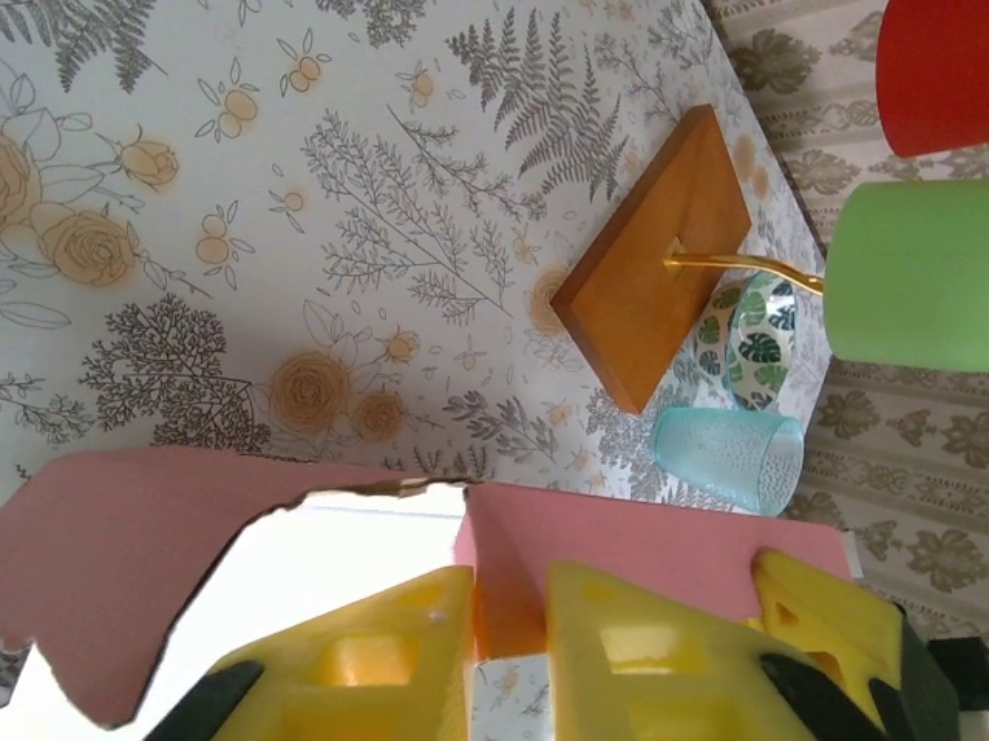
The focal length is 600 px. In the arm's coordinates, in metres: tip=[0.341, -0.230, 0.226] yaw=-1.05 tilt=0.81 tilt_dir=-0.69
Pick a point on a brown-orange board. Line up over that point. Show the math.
Brown-orange board: pixel (626, 307)
Going straight down, the gripper lands at: (509, 590)
Gap right in the image ≈ 0.296 m
Gap up in the image ≈ 0.012 m
Image right, in the arm's axes = (cos(yaw), sin(yaw)) = (cos(-1.05), sin(-1.05)) = (0.498, -0.867)
Image up, in the arm's axes = (-sin(yaw), cos(yaw)) = (0.867, 0.498)
Move = gap right * image right + gap up * image up = 0.296 * (0.498, -0.867) + 0.012 * (0.867, 0.498) = (0.158, -0.251) m
New position = tip + move = (0.341, -0.230) + (0.158, -0.251) = (0.499, -0.481) m
Length of the move = sqrt(0.158^2 + (-0.251)^2) = 0.297 m
Lined up already (within 0.02 m)? 0.297 >= 0.02, so no
